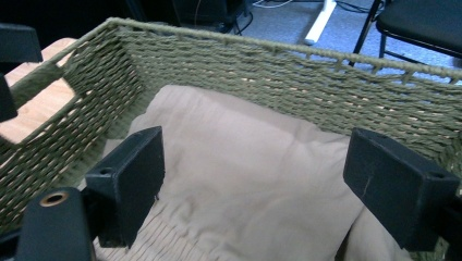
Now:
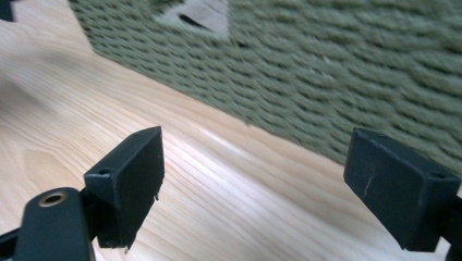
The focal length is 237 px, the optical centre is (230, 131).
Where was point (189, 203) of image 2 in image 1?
out of view
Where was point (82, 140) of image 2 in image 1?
out of view
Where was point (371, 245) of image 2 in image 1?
out of view
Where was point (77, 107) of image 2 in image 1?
out of view
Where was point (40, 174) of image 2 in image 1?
out of view
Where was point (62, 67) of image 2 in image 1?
out of view
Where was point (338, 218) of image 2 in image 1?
out of view
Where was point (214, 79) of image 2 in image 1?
out of view
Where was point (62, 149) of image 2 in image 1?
out of view
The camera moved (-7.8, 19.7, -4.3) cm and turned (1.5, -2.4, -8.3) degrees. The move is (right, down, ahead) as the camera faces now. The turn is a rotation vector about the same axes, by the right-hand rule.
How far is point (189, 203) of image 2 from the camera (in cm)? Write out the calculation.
Same point in image 1: out of view, so can't triangulate
Estimated depth: about 16.0 cm
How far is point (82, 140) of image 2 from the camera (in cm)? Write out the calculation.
Same point in image 1: out of view, so can't triangulate
Estimated depth: about 20.7 cm
